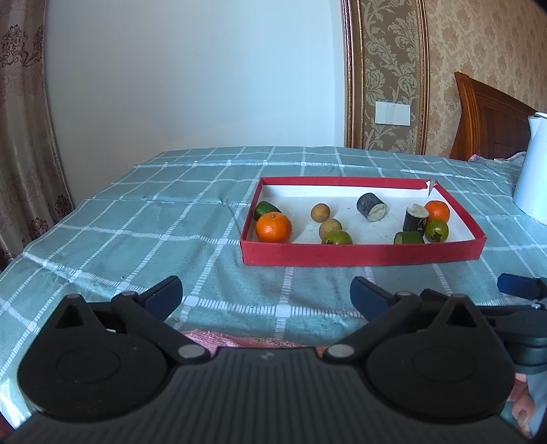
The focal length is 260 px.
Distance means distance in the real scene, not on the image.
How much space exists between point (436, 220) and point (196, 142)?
2.831 feet

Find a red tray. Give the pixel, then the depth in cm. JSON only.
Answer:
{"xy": [359, 254], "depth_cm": 25.5}

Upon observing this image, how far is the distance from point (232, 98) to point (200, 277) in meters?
0.785

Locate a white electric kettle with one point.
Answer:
(531, 177)

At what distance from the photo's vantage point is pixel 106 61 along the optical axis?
715 millimetres

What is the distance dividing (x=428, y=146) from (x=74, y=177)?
1.639 metres

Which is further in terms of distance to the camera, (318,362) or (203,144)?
(203,144)

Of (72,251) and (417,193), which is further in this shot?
(417,193)

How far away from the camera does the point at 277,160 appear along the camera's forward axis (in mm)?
607

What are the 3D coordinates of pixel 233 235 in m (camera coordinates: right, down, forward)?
(-0.044, 0.026, 0.338)

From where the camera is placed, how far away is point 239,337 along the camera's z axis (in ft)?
0.638

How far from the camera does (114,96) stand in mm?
790

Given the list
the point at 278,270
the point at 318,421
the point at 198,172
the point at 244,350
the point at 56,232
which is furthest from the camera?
the point at 198,172

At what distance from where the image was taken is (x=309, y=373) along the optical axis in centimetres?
5.1

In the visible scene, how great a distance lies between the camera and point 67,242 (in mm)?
328

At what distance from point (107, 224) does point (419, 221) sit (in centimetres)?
48.0

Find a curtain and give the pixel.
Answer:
(24, 136)

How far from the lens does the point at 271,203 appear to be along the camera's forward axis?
1.342 feet

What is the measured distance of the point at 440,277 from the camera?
235 mm

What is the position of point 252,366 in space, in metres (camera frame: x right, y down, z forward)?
(-0.004, 0.037, 0.054)
